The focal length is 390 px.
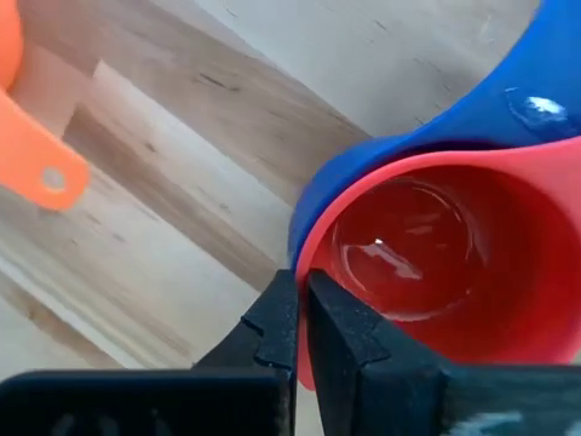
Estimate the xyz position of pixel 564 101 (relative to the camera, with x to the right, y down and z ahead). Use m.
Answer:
(0.063, -0.027, 0.095)

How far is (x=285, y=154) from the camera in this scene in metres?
0.17

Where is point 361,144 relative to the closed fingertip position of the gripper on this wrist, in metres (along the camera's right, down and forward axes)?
(0.023, -0.046, 0.040)

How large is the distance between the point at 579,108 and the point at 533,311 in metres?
0.06

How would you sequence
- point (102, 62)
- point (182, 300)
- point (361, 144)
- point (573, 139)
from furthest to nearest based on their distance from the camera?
point (182, 300), point (102, 62), point (361, 144), point (573, 139)

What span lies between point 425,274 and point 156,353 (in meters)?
0.14

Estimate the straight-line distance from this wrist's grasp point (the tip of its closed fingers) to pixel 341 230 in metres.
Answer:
0.04

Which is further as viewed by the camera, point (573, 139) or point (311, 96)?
point (311, 96)

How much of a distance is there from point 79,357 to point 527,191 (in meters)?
0.23

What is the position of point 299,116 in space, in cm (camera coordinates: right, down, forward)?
(0.3, -4.2, 16.6)

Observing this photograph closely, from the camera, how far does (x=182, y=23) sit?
0.535 ft

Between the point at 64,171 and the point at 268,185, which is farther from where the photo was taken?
the point at 268,185

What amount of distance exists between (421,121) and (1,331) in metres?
0.25

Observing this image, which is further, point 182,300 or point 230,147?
point 182,300

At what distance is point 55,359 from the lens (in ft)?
0.72

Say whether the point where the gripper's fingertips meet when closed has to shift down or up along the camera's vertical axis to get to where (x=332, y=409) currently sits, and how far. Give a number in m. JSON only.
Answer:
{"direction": "down", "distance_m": 0.018}

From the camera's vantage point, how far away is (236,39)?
0.16m

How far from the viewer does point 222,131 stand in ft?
0.56

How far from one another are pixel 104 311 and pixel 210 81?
133 millimetres

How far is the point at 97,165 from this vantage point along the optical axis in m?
0.18

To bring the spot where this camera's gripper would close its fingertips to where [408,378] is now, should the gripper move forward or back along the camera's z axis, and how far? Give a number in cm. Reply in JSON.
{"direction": "back", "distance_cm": 6.2}

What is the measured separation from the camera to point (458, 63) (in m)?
0.15

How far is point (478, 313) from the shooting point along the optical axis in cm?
13.1

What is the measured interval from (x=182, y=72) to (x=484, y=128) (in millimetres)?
125

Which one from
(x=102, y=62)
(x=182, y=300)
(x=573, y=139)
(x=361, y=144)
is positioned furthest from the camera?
(x=182, y=300)

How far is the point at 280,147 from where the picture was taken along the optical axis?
17.0 cm

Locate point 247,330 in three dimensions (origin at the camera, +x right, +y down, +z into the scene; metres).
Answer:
(-0.008, 0.020, 0.069)
